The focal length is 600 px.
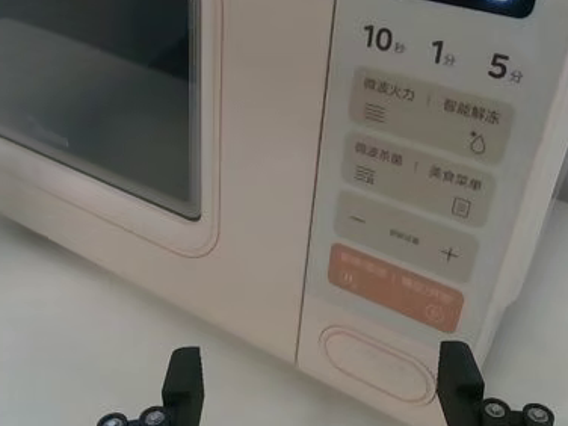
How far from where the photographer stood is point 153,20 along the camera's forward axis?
0.260m

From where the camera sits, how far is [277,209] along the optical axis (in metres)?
0.267

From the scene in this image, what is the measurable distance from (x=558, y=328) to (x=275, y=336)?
0.190 m

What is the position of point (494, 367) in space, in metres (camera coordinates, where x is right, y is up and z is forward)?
(0.120, -0.088, 0.343)

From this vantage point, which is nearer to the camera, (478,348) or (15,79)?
(478,348)

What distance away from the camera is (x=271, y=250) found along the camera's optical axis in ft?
0.920

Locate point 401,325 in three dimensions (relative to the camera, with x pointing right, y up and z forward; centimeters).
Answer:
(5.0, -4.8, 25.8)

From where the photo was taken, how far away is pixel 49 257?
1.308 ft

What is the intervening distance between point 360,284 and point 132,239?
14.3 cm

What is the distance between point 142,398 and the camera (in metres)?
0.310

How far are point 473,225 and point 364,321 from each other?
0.074 metres

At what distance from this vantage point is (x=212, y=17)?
239mm

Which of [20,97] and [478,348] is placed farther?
[20,97]

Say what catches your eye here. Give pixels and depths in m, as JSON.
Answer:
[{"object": "button", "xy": [385, 349], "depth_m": 0.269}]

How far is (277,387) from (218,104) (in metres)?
0.153

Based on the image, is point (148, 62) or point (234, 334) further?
point (234, 334)

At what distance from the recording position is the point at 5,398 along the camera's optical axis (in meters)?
0.306

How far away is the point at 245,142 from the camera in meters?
0.260
